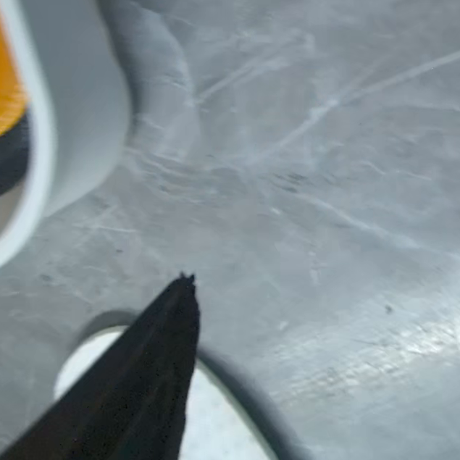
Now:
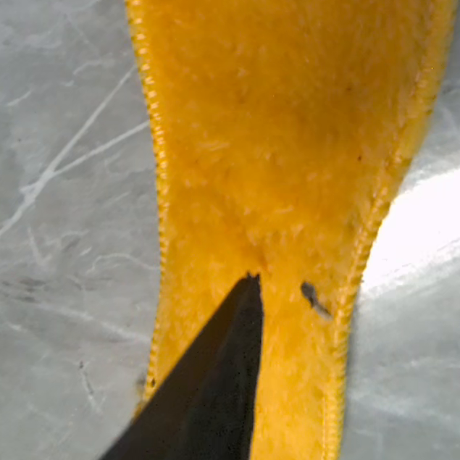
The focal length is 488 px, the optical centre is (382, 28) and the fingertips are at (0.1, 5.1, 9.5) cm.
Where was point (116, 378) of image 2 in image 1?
[336, 257]
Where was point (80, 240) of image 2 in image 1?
[340, 149]
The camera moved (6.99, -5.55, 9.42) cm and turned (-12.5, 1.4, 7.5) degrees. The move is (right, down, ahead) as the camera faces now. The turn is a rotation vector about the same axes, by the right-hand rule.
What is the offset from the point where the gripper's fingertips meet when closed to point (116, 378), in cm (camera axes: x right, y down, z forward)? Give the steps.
Same point in image 1: (336, 257)
Lens distortion: small
With the camera's turn undone = (336, 257) rotated by (12.5, -1.4, -7.5) degrees = (349, 142)
Parallax in y = 142 - 378 = -236 px
Pixels from centre = 142 - 28 = 114 px
Depth = (focal length * move down - pixels from centre * move ahead) / parallax = (488 * (-5.55) - 114 * 9.42) / (-236) = (-2708.4 - 1073.88) / (-236) = -3782.28 / (-236) = 16.0 cm
Right of the camera: about -8.7 cm
Down from the camera: about 10.7 cm
From the fingertips = (right, down, depth) - fingertips = (-8.7, 10.7, 16.0) - (0.1, 5.1, 9.5) = (-8.8, 5.6, 6.5) cm
If I closed now, would that point be between the fingertips? no
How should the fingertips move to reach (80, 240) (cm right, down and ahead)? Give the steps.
Same point in image 1: (340, 149)
Lens distortion: small
With the camera's turn undone = (340, 149) rotated by (12.5, -1.4, -7.5) degrees = (338, 46)
Parallax in x = 338 - 80 = 258 px
Pixels from centre = 338 - 382 = -44 px
Depth = (focal length * move right - pixels from centre * move ahead) / parallax = (488 * 6.99 - (-44) * 9.42) / 258 = (3411.12 - (-414.48)) / 258 = 3825.6 / 258 = 14.8 cm
Right of the camera: about -9.1 cm
Down from the camera: about 6.0 cm
From the fingertips = (right, down, depth) - fingertips = (-9.1, 6.0, 14.8) - (0.1, 5.1, 9.5) = (-9.2, 0.9, 5.3) cm
If I closed now, would that point be between the fingertips? no
